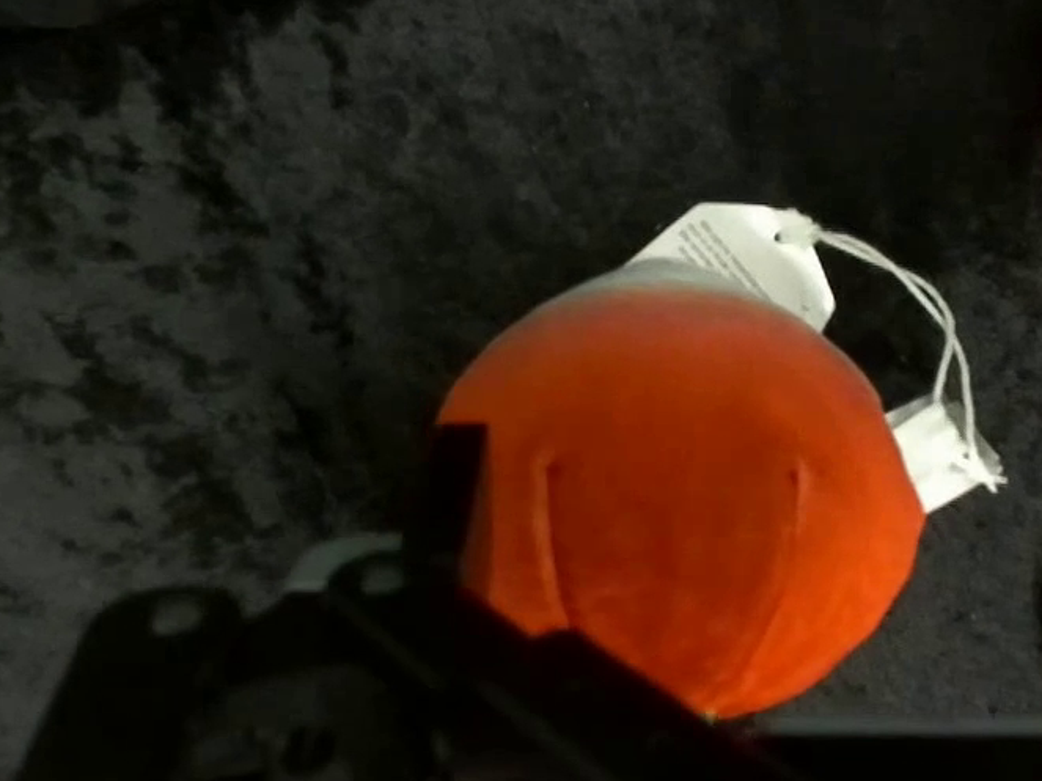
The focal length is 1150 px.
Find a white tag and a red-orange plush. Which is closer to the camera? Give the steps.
White tag: at (723, 233), depth ≈ 22.3 cm
Red-orange plush: at (695, 528), depth ≈ 16.9 cm
Depths: 16.9 < 22.3
Closer: red-orange plush
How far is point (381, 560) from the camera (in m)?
0.117
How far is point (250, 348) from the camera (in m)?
0.223
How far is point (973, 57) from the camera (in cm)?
22.1
